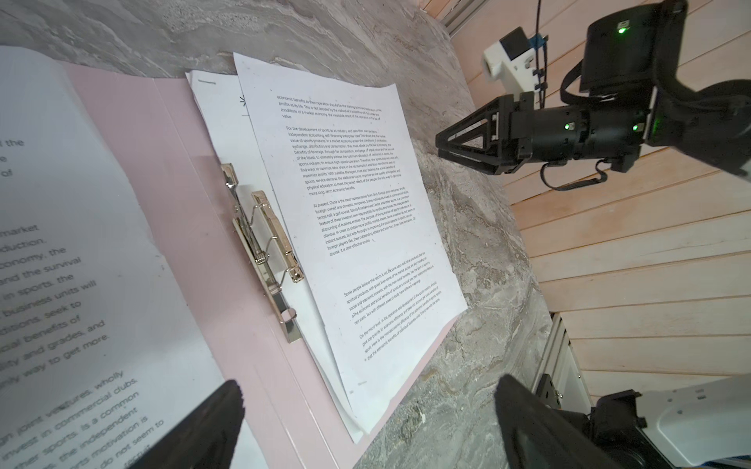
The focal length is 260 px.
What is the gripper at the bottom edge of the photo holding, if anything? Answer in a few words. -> Nothing, it looks empty
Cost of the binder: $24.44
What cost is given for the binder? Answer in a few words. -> $24.44
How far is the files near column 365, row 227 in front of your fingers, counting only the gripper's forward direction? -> about 0.195 m
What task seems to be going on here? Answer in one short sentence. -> Robot arms seem to be handling printed papers in a pink ring binder.
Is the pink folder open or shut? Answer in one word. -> Open
